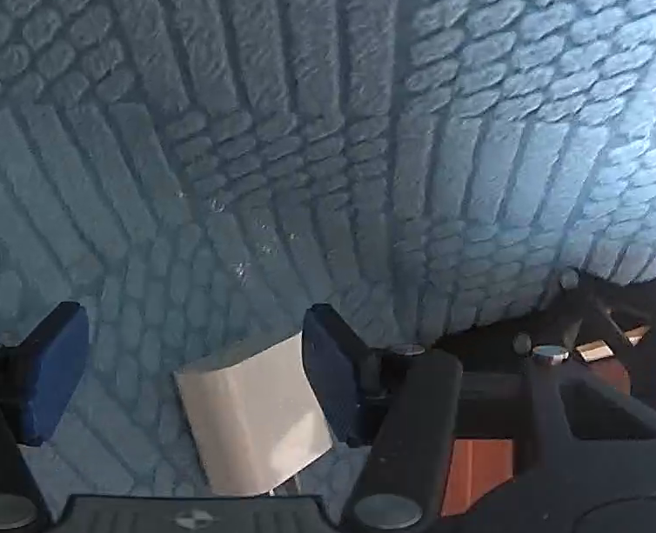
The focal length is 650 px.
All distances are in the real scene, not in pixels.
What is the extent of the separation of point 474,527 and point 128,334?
140mm

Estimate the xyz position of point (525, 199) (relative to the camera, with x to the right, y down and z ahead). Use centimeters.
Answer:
(6.4, -2.0, 20.2)

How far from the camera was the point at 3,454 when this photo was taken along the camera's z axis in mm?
69

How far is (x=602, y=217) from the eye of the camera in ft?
0.69

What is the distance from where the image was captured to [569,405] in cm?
9.3

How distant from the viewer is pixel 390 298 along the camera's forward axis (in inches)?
10.37

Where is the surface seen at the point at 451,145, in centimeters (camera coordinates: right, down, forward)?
(3.5, -3.2, 17.6)

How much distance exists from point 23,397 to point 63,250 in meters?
0.09

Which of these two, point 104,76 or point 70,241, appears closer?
point 104,76

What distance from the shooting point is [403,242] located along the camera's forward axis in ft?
0.74

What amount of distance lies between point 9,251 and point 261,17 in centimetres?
9.0

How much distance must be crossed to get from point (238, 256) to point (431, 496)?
14.5cm

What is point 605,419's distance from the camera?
0.09 meters

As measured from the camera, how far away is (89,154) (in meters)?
0.16

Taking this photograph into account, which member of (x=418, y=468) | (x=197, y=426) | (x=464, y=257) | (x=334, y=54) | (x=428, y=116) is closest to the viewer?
(x=418, y=468)

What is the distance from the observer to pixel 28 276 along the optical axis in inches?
6.30

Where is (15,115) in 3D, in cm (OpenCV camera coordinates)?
(-8.0, -3.8, 14.9)

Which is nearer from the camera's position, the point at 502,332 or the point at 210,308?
the point at 210,308

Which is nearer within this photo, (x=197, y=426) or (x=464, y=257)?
(x=197, y=426)

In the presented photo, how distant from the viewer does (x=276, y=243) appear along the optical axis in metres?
0.21

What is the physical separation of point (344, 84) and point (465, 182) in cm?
5.9

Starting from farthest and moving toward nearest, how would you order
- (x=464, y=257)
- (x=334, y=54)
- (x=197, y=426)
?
(x=464, y=257) > (x=197, y=426) > (x=334, y=54)

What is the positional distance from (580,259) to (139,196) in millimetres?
164
